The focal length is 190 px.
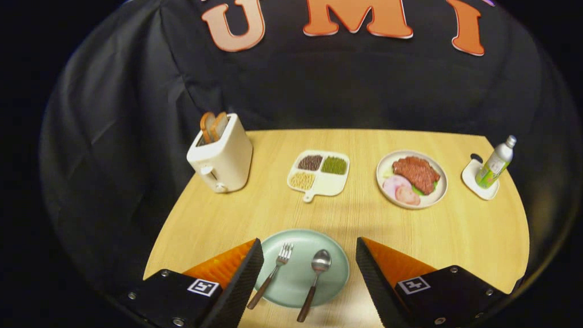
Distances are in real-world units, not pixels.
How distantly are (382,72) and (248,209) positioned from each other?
2.106 ft

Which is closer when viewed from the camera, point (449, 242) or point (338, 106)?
point (449, 242)

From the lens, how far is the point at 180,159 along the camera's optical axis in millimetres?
907

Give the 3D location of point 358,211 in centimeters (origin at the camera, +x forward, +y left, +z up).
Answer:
(42.2, -16.0, -13.2)

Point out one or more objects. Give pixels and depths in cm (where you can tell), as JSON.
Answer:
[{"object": "coaster", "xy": [470, 176], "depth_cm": 38.0}, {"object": "bottle", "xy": [495, 162]}, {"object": "fork", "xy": [272, 275], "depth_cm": 32.4}, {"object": "wooden bench", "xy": [454, 232], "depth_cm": 29.3}, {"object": "toaster", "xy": [220, 160], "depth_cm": 45.2}, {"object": "pale green plate", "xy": [334, 272], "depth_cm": 31.2}]

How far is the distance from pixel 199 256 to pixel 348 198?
0.434 metres

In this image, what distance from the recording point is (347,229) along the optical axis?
392 millimetres

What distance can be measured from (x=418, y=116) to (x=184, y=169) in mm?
1178

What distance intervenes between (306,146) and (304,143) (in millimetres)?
26

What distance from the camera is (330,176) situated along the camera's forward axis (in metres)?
0.509

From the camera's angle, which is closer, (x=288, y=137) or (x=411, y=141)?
(x=411, y=141)

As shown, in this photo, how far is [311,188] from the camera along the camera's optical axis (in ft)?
1.599

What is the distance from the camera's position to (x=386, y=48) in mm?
420

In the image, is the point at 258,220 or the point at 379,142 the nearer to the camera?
the point at 258,220

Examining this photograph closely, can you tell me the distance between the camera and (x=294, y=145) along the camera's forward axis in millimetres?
680

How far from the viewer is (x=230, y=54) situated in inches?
23.57

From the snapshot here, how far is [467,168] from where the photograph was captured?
15.78 inches

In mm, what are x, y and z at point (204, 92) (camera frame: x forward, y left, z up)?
(788, 432, 395)
